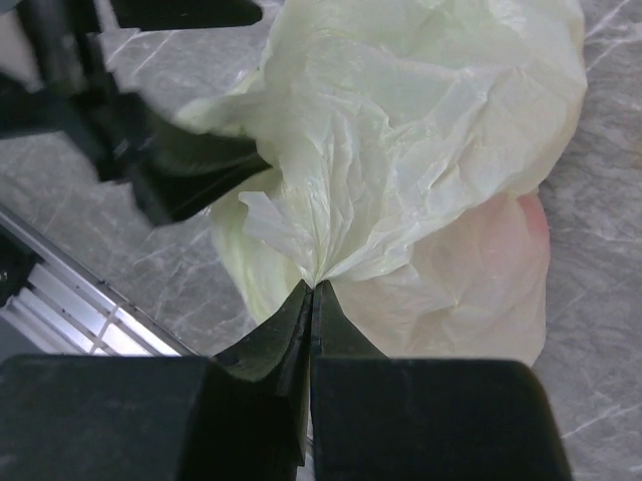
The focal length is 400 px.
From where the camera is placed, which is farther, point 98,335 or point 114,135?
point 98,335

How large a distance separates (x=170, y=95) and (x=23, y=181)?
0.19 metres

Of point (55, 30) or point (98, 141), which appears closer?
point (55, 30)

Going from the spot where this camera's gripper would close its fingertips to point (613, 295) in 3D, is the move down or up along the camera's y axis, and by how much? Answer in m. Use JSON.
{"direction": "down", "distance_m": 0.026}

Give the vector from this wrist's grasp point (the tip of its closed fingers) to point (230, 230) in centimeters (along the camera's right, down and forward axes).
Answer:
(-5.2, -2.3, 7.8)

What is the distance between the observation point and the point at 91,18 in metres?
0.15

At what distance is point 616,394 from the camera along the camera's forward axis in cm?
30.4

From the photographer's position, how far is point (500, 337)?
27.7 cm

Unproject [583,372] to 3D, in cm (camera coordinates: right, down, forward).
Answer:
(20.1, 10.6, 30.8)

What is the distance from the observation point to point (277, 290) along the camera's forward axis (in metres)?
0.21

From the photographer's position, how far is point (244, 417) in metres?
0.05

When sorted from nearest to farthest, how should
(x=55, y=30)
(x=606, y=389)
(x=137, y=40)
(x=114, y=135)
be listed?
(x=55, y=30), (x=114, y=135), (x=606, y=389), (x=137, y=40)

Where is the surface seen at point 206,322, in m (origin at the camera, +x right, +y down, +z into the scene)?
(-0.115, 0.078, 0.368)

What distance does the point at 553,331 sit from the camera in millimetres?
312

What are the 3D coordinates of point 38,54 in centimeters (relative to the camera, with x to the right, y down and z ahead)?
(-9.0, -5.7, 12.1)

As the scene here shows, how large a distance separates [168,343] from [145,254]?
3.47 inches

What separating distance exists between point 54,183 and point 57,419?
17.97 inches

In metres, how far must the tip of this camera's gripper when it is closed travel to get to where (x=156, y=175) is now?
0.09

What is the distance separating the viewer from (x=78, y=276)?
1.290 feet

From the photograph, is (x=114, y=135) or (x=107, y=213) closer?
(x=114, y=135)

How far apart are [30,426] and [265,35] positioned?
0.38m

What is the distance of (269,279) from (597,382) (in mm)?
276

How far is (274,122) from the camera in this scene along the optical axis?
225mm

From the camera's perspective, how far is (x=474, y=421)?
0.03 metres

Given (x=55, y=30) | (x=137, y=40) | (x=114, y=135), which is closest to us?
(x=55, y=30)

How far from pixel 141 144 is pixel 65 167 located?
0.30 m

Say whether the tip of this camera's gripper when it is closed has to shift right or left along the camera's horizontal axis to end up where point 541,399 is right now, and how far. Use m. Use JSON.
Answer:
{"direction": "right", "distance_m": 0.023}
